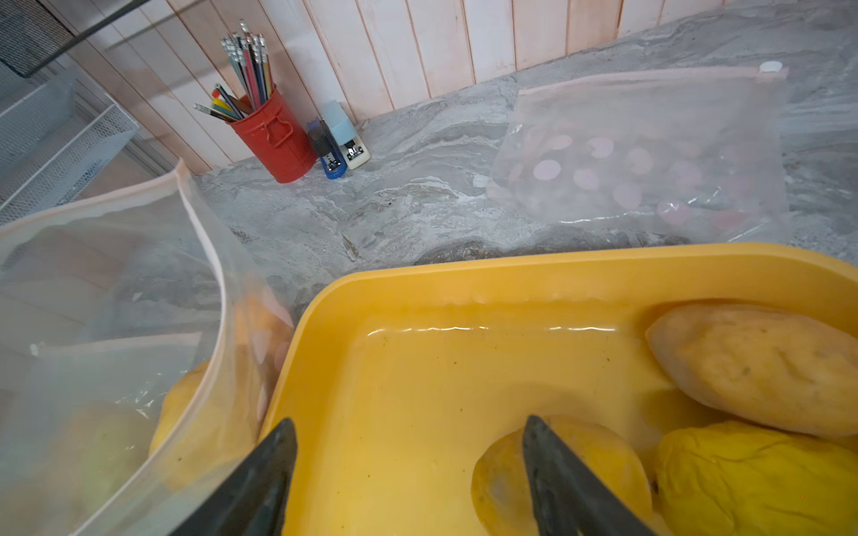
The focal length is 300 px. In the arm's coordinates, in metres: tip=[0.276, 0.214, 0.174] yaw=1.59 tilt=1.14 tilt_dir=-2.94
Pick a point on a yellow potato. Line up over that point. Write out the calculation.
Yellow potato: at (502, 483)
Spot straight below the gripper: (480, 468)
Gap right in the picture ≈ 0.013 m
Gap up in the picture ≈ -0.007 m
Picture right, in the arm's axes = (cos(yaw), sin(yaw)) = (cos(1.59), sin(1.59)) = (-0.019, 1.000)
Picture up, in the arm's axes = (-sin(yaw), cos(yaw)) = (-1.000, -0.019)
Move = gap right × picture right + gap up × picture up = 0.013 × (-0.019, 1.000) + (-0.007) × (-1.000, -0.019) = (0.007, 0.013) m
Goal = tip + move = (0.276, 0.214) + (0.007, 0.013) = (0.283, 0.227) m
Distance to move = √(0.007² + 0.013²) = 0.015 m
Lined up before moving (within 0.02 m)? 0.015 < 0.02, so yes
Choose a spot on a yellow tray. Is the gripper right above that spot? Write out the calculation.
Yellow tray: at (557, 274)
Spot straight below the gripper: (480, 468)
Gap right in the picture ≈ 0.071 m
Gap up in the picture ≈ 0.111 m
Picture right, in the arm's axes = (cos(yaw), sin(yaw)) = (cos(1.59), sin(1.59)) = (-0.019, 1.000)
Picture up, in the arm's axes = (-sin(yaw), cos(yaw)) = (-1.000, -0.019)
Move = gap right × picture right + gap up × picture up = 0.071 × (-0.019, 1.000) + 0.111 × (-1.000, -0.019) = (-0.112, 0.069) m
Goal = tip + move = (0.276, 0.214) + (-0.112, 0.069) = (0.164, 0.283) m
Distance to move = √((-0.112)² + 0.069²) = 0.132 m
Lined up (within 0.02 m)? 0.132 ≥ 0.02, so no
